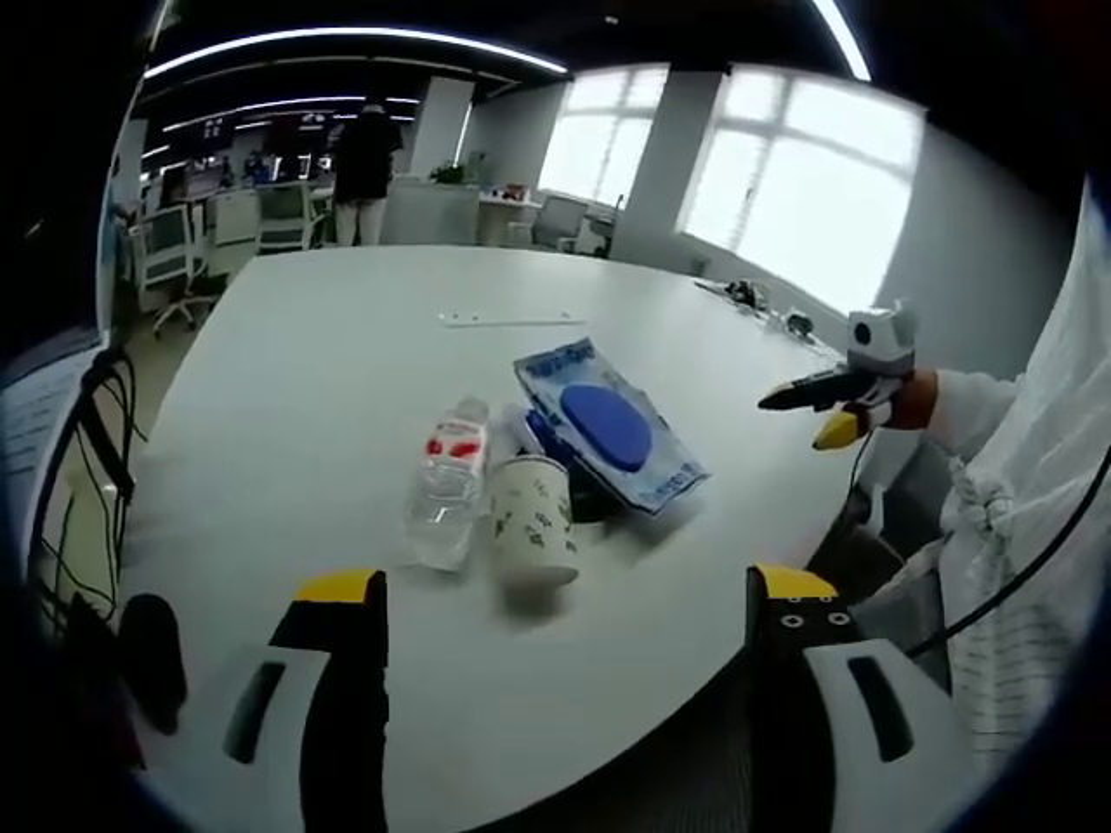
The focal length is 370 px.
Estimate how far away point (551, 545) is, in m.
0.223
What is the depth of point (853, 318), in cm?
29.1
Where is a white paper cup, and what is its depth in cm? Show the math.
Position in the image: (530, 502)
Edge pixels: (491, 524), (569, 520)
Apparent size = sqrt((569 - 491)**2 + (524 - 520)**2) = 78 px
Actual size ~ 5.3 cm
Distance = focal length * actual size / apparent size = 370 * 5.3 / 78 = 25.1 cm
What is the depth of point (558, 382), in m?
0.388
